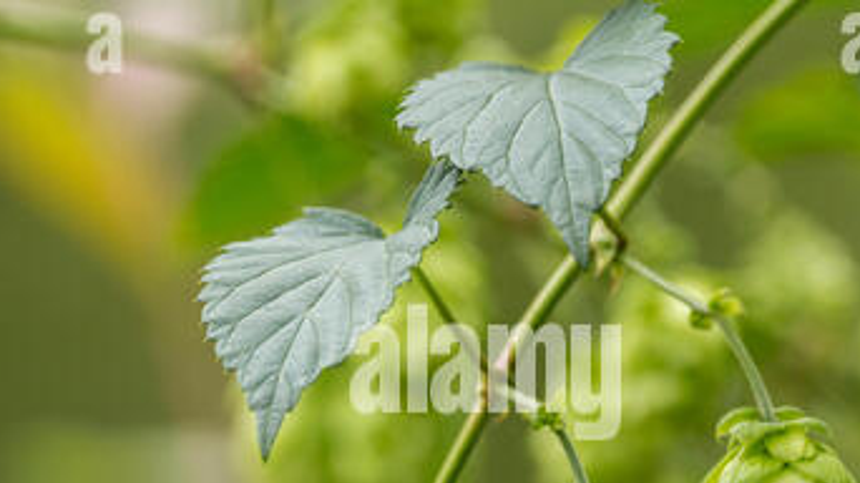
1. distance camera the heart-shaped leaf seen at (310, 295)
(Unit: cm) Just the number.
32.9
